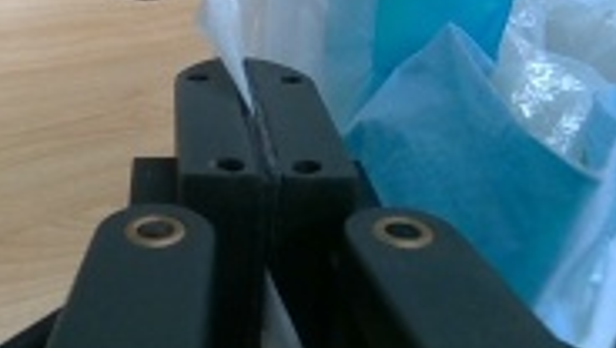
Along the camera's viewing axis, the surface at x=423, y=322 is 2.6 inches out.
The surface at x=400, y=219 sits 3.3 inches from the camera.
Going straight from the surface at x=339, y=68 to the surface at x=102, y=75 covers 11.7 inches.
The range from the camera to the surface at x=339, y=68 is 5.9 inches.
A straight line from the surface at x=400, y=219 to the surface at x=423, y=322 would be 0.7 inches long.
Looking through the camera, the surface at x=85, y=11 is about 18.1 inches away.
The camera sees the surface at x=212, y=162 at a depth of 3.5 inches.
